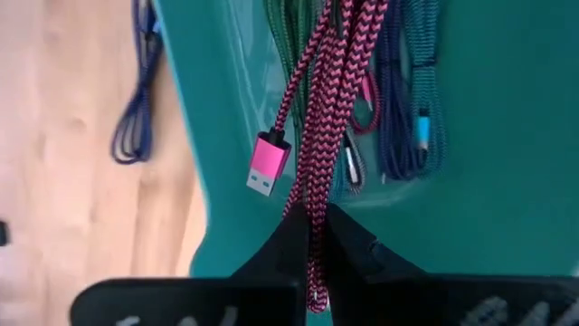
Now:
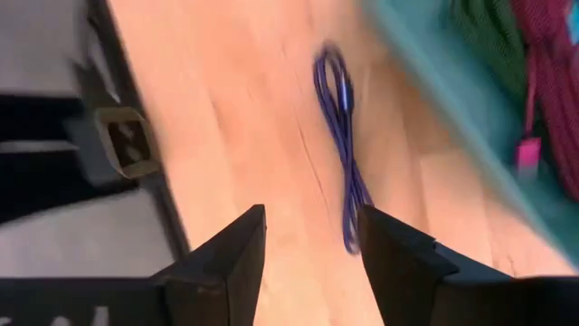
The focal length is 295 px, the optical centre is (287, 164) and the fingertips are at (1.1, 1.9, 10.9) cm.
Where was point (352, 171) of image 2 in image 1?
[140, 85]
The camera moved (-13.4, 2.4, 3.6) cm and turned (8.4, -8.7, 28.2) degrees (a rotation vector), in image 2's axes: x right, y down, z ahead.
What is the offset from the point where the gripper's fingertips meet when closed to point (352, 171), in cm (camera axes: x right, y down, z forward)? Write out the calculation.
Match in image 1: (140, 85)
Lens distortion: small
With the camera's turn undone = (140, 85) rotated by (-8.4, 8.7, -28.2) degrees = (184, 194)
Parallax in x = 184 − 352 = -168 px
Pixels from centre = 184 − 287 = -103 px
Depth = (focal length × move right − pixels from centre × move ahead) / parallax = (295 × (-13.4) − (-103) × 3.6) / (-168) = (-3953 − (-370.8)) / (-168) = -3582.2 / (-168) = 21.3 cm
Right of the camera = (x − centre x) × depth / focal length = (352 − 287) × 21.3 / 295 = 4.7 cm
Down from the camera = (y − centre y) × depth / focal length = (171 − 164) × 21.3 / 295 = 0.5 cm
Offset = (right, down, depth) − fingertips = (4.7, 0.5, 21.3) − (1.1, 1.9, 10.9) = (3.6, -1.4, 10.4) cm
If I closed now, would that point be between the fingertips? no
